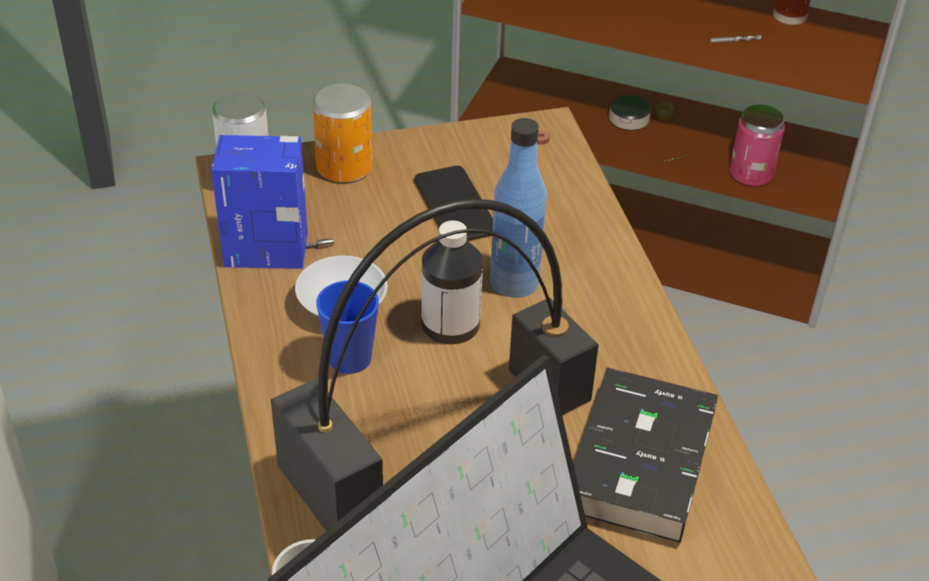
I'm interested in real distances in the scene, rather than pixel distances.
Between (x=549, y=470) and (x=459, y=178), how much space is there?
579 mm

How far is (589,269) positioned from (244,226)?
16.52 inches

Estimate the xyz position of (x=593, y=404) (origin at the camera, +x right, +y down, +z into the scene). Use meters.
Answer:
(0.142, 0.126, 1.506)

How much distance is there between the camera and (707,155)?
2.773 metres

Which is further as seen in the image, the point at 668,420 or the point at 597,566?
the point at 668,420

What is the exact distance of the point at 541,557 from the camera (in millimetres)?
1325

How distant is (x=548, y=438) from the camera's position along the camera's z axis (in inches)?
50.84

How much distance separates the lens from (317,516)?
1.375 m

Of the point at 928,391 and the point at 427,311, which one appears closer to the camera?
the point at 427,311

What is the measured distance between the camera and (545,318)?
1473 millimetres

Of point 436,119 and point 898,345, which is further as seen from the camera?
point 436,119

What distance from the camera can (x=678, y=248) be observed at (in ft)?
9.780

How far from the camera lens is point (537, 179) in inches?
60.18

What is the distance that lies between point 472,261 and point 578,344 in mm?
156

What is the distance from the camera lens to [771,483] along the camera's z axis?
251.8 centimetres

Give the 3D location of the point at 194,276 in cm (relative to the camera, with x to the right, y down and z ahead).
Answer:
(-57.4, -3.0, 288.9)

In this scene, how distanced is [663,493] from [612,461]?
6.3 cm
